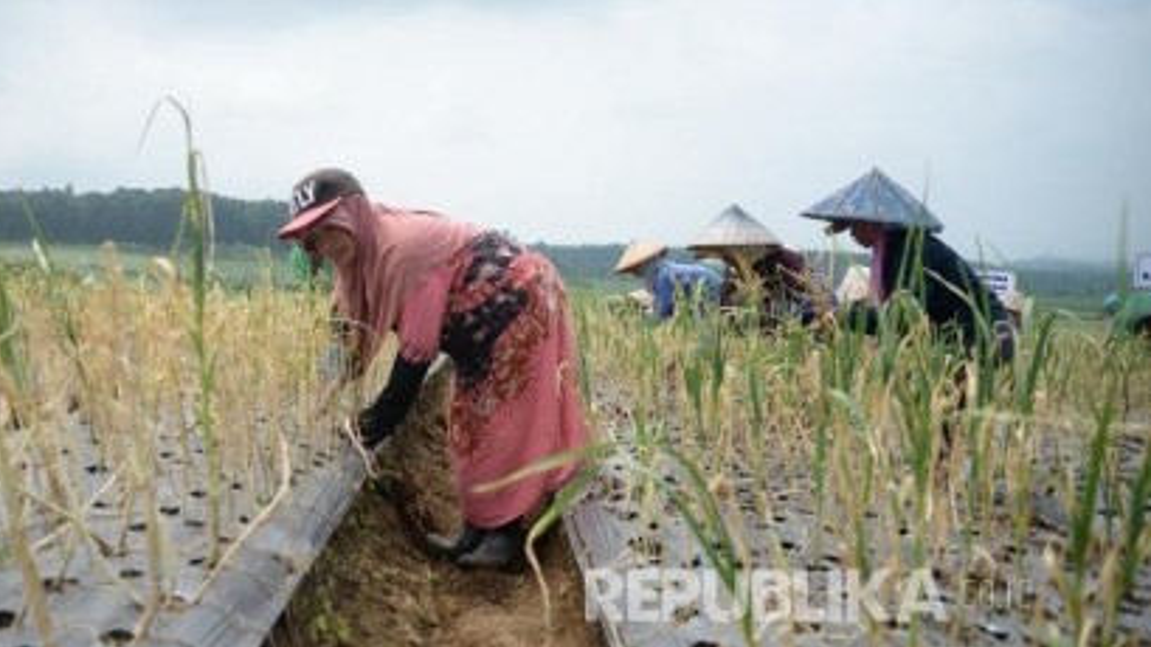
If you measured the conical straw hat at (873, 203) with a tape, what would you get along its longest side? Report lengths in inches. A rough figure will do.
17
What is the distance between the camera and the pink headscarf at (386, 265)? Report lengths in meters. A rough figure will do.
2.87
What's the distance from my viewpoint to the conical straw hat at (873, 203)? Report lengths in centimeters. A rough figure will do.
333
